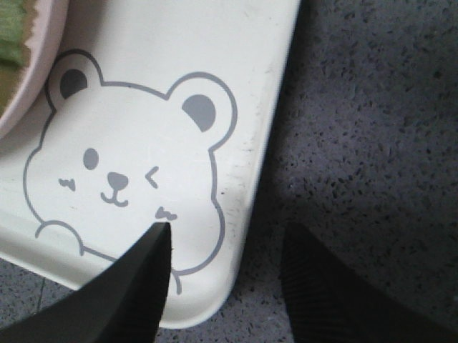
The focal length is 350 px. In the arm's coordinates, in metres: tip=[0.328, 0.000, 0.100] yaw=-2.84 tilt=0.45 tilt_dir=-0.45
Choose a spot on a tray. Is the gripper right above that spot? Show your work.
Tray: pixel (144, 131)
Spot straight below the gripper: (249, 228)
Offset right in the picture ≈ -0.054 m
Offset up in the picture ≈ 0.039 m
Picture right, in the arm's axes = (cos(yaw), sin(yaw)) = (cos(-2.84), sin(-2.84)) = (-0.955, -0.297)
Picture up, in the arm's axes = (-sin(yaw), cos(yaw)) = (0.297, -0.955)
Move = offset right * picture right + offset up * picture up = -0.054 * (-0.955, -0.297) + 0.039 * (0.297, -0.955) = (0.063, -0.021) m
New position = tip + move = (0.328, 0.000) + (0.063, -0.021) = (0.391, -0.021) m
Length of the move = sqrt(0.063^2 + (-0.021)^2) = 0.066 m
Lined up (within 0.02 m)? 0.066 >= 0.02, so no
